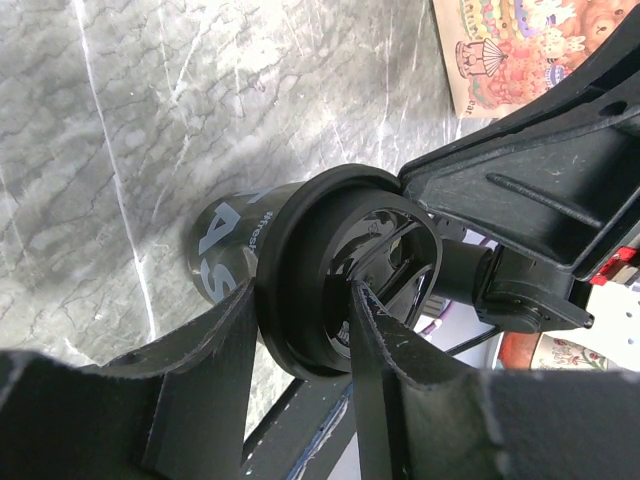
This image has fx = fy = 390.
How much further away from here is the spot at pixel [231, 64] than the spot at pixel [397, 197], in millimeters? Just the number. 60
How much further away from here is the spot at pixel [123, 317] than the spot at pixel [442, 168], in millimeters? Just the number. 32
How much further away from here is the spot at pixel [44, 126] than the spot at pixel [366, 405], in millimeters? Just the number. 65
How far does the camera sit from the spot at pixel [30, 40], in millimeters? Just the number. 143
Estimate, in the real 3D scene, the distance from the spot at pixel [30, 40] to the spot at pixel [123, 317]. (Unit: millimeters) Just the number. 120
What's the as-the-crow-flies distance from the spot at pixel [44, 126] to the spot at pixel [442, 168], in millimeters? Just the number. 157
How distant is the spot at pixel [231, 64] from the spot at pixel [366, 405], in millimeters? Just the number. 188
